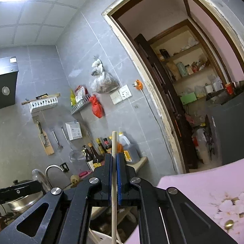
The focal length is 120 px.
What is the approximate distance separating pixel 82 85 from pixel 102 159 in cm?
70.5

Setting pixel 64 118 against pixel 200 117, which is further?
pixel 200 117

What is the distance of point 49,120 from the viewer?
0.936 meters

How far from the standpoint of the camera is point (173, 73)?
1.699 metres

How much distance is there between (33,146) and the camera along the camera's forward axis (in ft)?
2.514

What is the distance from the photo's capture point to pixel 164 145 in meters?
0.797

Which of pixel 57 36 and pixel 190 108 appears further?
pixel 190 108

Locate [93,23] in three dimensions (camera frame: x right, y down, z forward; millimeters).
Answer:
(-230, -900, 800)

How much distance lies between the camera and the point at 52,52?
3.678ft

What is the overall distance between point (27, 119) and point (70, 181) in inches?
25.97

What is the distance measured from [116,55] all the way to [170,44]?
4.771ft

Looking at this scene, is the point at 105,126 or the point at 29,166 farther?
the point at 105,126

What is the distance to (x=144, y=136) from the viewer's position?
0.867 meters

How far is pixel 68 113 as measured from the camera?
43.47 inches

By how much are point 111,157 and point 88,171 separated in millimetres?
1048

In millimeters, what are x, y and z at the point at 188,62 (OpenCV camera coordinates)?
(1102, -962, 1582)

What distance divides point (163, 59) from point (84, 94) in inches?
57.60

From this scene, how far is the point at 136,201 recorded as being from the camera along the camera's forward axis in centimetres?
6.4

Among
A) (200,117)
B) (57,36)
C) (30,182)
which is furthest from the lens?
(200,117)

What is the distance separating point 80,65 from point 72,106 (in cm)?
40.2

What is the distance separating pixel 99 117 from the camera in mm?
981

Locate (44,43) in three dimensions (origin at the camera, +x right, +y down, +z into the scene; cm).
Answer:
(-91.9, -98.8, 101.4)

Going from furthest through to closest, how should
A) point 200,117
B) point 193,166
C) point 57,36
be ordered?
point 200,117
point 193,166
point 57,36
